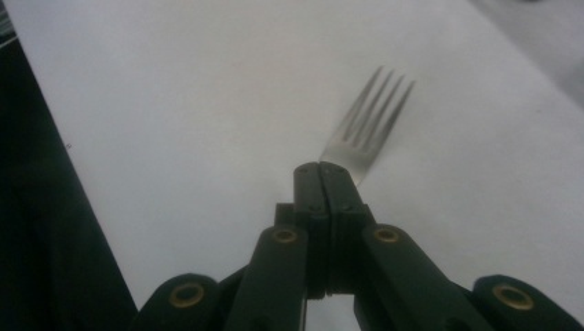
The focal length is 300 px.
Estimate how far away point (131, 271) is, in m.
0.149
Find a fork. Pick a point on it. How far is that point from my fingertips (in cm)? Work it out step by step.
Where the fingertips would meet: pixel (315, 183), depth: about 11.2 cm
Fork: pixel (361, 134), depth: about 15.8 cm
Forward = object depth - fingertip depth = 15.8 - 11.2 = 4.6 cm
Right of the fingertips: about 2.8 cm
Down from the fingertips: about -2.3 cm
Total distance = sqrt(forward^2 + right^2 + down^2) = sqrt(4.6^2 + 2.8^2 + (-2.3)^2) = 5.9 cm
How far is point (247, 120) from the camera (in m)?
0.165
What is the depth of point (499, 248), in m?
0.139
